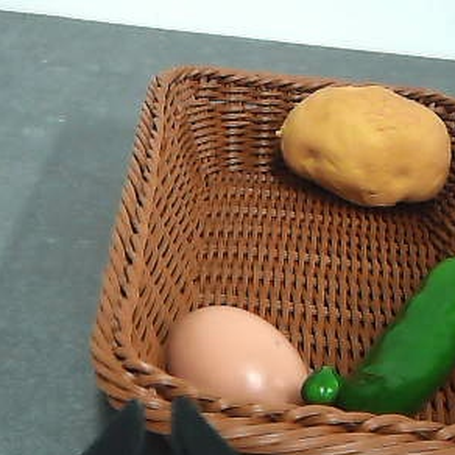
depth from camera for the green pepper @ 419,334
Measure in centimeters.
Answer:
Approx. 27.5 centimeters
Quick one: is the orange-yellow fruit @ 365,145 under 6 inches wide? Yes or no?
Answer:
Yes
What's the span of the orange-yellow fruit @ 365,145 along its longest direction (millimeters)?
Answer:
Approx. 91 millimeters
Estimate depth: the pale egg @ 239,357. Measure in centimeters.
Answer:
Approx. 24.0 centimeters
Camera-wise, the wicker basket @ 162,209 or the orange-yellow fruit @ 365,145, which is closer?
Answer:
The wicker basket
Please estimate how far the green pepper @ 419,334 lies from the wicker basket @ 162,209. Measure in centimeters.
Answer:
Approx. 11.7 centimeters
